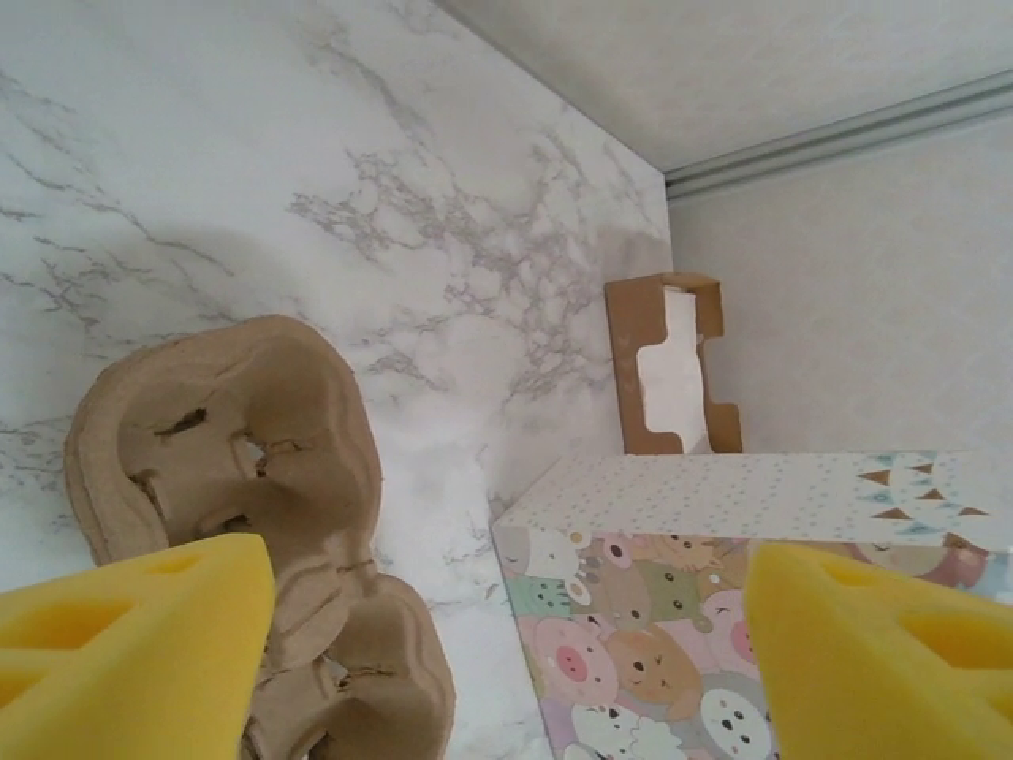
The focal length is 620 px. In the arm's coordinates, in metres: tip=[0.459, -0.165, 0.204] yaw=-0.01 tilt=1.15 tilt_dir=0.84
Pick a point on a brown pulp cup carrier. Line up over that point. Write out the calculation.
Brown pulp cup carrier: pixel (233, 428)
Going straight down, the gripper lands at: (103, 544)
Gap right in the image ≈ 0.057 m
Gap up in the image ≈ 0.044 m
Image right, in the arm's axes = (cos(yaw), sin(yaw)) = (cos(-0.01), sin(-0.01)) = (1.000, -0.010)
Image up, in the arm's axes = (-sin(yaw), cos(yaw)) = (0.010, 1.000)
Move = gap right * image right + gap up * image up = 0.057 * (1.000, -0.010) + 0.044 * (0.010, 1.000) = (0.057, 0.043) m
Target = tip + move = (0.459, -0.165) + (0.057, 0.043) = (0.516, -0.122) m
Distance to move = sqrt(0.057^2 + 0.043^2) = 0.071 m
Lined up to begin with (within 0.02 m)? 0.071 >= 0.02, so no
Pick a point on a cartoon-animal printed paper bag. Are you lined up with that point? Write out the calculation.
Cartoon-animal printed paper bag: pixel (624, 553)
Going straight down, the gripper lands at: (103, 544)
Gap right in the image ≈ 0.256 m
Gap up in the image ≈ -0.006 m
Image right, in the arm's axes = (cos(yaw), sin(yaw)) = (cos(-0.01), sin(-0.01)) = (1.000, -0.010)
Image up, in the arm's axes = (-sin(yaw), cos(yaw)) = (0.010, 1.000)
Move = gap right * image right + gap up * image up = 0.256 * (1.000, -0.010) + (-0.006) * (0.010, 1.000) = (0.256, -0.009) m
Target = tip + move = (0.459, -0.165) + (0.256, -0.009) = (0.715, -0.174) m
Distance to move = sqrt(0.256^2 + (-0.009)^2) = 0.256 m
Lined up (within 0.02 m)? 0.256 >= 0.02, so no
